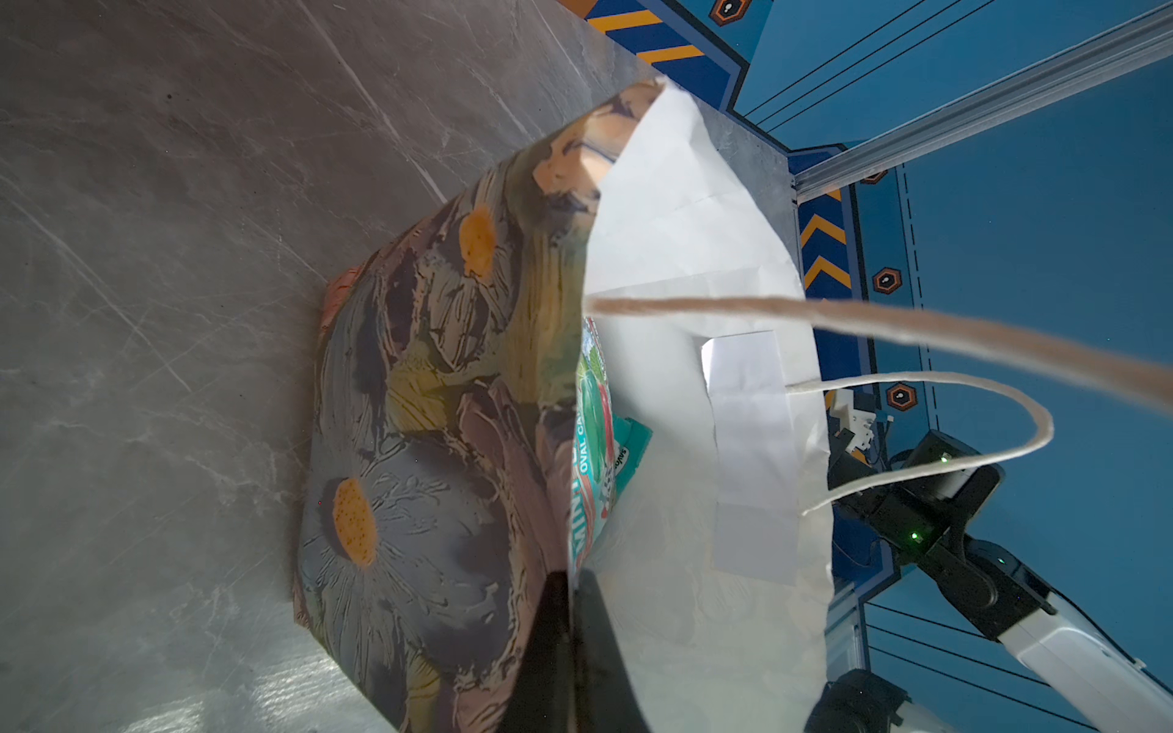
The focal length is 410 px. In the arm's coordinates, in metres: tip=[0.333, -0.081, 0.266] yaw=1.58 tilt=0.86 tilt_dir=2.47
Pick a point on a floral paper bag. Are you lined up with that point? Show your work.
Floral paper bag: at (442, 433)
Where the gripper would land if lowered vertically: (533, 578)
Gap right in the image ≈ -0.014 m
Gap up in the image ≈ 0.035 m
Image right, in the arm's axes = (cos(yaw), sin(yaw)) = (cos(1.58), sin(1.58)) = (-0.009, 1.000)
Image up, in the arm's axes = (-sin(yaw), cos(yaw)) = (-1.000, -0.009)
Move = gap right × image right + gap up × image up = -0.014 × (-0.009, 1.000) + 0.035 × (-1.000, -0.009) = (-0.035, -0.014) m
New position = tip + move = (0.333, -0.081) + (-0.035, -0.014) = (0.298, -0.095) m
Length of the move = √((-0.035)² + (-0.014)²) = 0.038 m
Lined up (within 0.02 m)? 0.038 ≥ 0.02, so no
